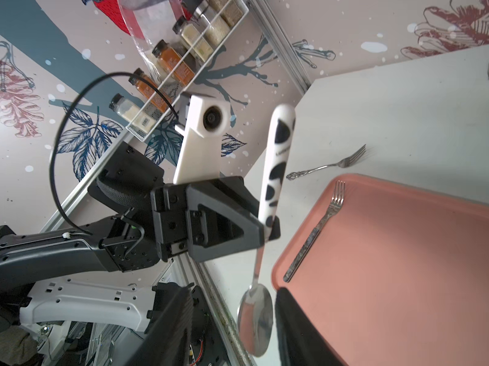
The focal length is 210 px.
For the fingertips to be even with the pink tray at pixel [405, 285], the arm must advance 13 cm.
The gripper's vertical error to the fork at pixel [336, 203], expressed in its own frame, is 14 cm down.
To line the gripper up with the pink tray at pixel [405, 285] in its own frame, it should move 24 cm to the right and 16 cm down.
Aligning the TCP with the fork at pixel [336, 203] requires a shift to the right.
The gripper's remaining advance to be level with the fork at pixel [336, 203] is 30 cm.
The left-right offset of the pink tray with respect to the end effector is 24 cm to the right.
